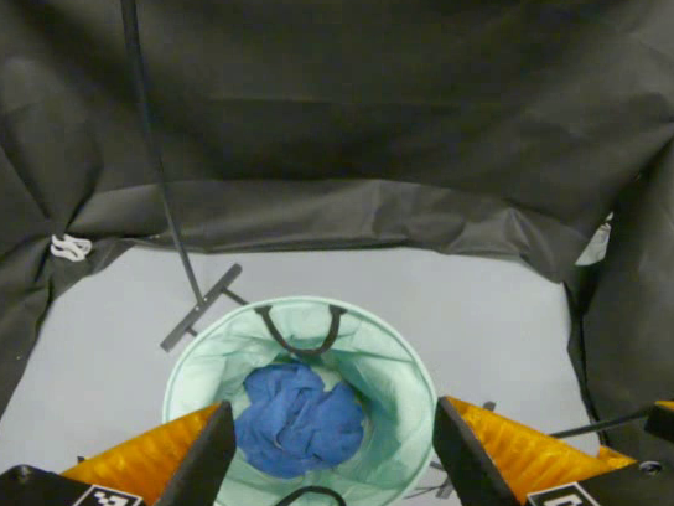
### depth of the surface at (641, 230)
767 millimetres

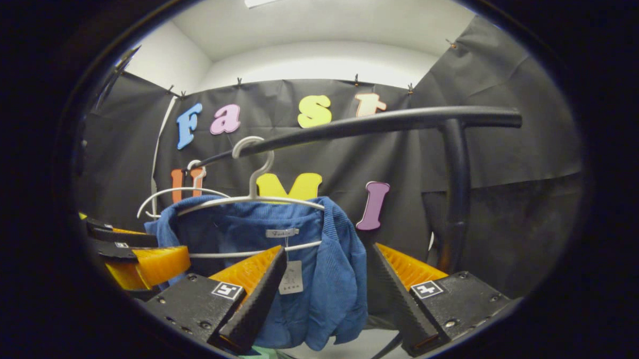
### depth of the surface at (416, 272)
84 millimetres

